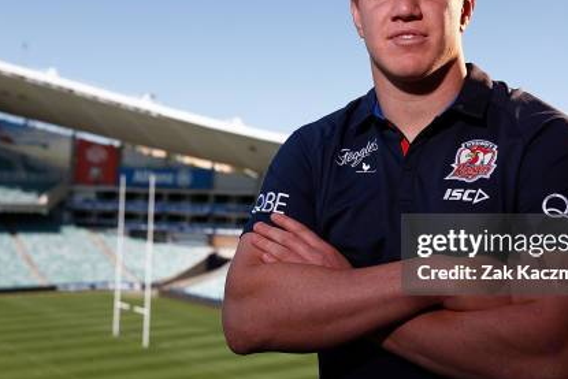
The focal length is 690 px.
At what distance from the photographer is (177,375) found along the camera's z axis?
2023cm

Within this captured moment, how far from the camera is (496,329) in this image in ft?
4.92

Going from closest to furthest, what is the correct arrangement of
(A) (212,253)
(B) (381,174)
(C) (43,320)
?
(B) (381,174)
(C) (43,320)
(A) (212,253)

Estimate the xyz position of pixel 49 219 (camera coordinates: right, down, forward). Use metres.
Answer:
(-15.17, 1.93, 45.75)

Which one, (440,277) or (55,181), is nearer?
(440,277)

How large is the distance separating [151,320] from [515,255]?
28.9 meters

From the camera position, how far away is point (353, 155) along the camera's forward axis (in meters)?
1.85

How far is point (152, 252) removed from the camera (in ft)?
145

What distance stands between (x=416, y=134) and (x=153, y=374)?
19.8 m

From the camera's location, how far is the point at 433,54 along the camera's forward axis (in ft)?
5.45

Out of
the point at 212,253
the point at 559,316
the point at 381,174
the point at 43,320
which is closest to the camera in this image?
the point at 559,316

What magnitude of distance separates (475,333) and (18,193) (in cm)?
4634

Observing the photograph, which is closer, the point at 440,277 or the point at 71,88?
the point at 440,277

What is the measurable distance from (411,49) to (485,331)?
69 cm

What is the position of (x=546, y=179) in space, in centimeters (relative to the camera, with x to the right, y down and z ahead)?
(61, -2, 155)

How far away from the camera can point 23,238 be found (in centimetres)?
4243

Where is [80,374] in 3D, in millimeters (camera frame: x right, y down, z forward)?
(-5768, 5232, 20120)

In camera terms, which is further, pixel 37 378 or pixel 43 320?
pixel 43 320

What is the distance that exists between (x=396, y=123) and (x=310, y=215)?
1.17 ft

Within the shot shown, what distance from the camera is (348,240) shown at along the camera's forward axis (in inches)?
70.3

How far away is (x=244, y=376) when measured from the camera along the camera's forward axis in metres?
20.4

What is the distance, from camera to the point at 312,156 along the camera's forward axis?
1958mm

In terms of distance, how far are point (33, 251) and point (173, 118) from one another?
45.1ft
